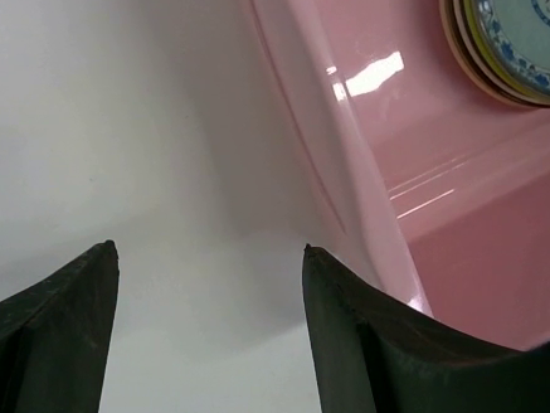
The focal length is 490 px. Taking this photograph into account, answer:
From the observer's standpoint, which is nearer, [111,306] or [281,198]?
[111,306]

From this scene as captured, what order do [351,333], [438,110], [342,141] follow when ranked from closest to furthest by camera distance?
[351,333] < [342,141] < [438,110]

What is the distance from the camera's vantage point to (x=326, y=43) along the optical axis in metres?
0.174

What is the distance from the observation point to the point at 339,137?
7.10 inches

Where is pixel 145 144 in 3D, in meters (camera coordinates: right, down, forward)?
(-0.080, -0.039, 0.299)

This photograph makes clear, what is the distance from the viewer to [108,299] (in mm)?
133

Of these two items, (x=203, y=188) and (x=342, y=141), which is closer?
(x=342, y=141)

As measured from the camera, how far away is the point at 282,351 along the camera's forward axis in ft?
1.115

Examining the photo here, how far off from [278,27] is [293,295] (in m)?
0.201

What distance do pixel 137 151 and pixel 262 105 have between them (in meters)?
0.084

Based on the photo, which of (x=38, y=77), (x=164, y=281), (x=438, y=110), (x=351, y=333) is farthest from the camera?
(x=438, y=110)

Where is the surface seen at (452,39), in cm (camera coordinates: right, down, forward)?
(11.2, -10.6, 31.9)

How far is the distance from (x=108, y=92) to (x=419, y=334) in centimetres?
25.7

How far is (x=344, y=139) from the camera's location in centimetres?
17.9

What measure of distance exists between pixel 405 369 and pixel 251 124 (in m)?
0.261

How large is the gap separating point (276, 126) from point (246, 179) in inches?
1.55

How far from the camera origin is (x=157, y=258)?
0.311 m

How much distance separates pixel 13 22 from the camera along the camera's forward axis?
27.1 centimetres

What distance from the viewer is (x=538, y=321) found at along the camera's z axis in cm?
22.8

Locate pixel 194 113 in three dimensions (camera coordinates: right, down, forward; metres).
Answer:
(-0.051, -0.058, 0.305)

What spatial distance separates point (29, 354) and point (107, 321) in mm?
52

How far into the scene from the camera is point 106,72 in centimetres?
28.8
